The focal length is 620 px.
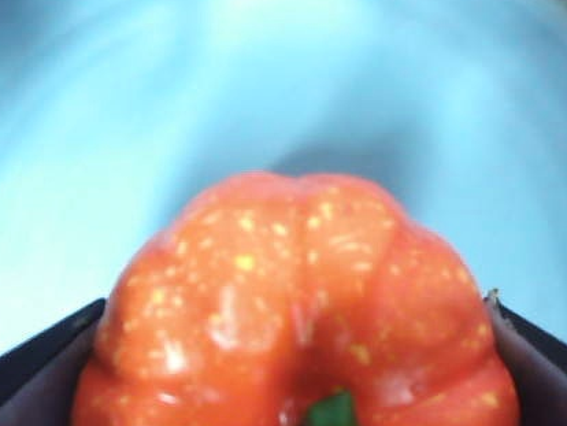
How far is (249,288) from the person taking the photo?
3.84 inches

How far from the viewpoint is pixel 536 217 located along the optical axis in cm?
16.3

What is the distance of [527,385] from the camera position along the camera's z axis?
0.11 metres

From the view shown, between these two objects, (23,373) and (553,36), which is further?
(553,36)

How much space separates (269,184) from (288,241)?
0.049ft

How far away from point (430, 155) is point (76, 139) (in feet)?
0.31

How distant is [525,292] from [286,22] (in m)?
0.10

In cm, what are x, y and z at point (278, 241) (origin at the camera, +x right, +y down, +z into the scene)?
(-0.1, 0.5, 10.2)

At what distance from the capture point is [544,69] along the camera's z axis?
153mm

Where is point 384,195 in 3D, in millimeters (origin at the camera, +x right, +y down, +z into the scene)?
(19, -3, 114)

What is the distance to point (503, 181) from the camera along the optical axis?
16.4 centimetres

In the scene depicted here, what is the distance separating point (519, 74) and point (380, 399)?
0.10 m

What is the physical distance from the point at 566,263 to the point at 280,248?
9.7 centimetres

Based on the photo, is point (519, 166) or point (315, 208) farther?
point (519, 166)

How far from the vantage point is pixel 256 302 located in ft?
0.32

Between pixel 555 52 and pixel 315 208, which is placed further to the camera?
pixel 555 52

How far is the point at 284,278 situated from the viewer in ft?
0.33

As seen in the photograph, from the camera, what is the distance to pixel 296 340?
0.10 metres

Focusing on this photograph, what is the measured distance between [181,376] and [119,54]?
0.10 m

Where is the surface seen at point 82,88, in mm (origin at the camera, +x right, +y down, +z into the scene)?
(-52, -32, 161)

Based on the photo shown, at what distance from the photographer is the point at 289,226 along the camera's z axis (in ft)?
0.34
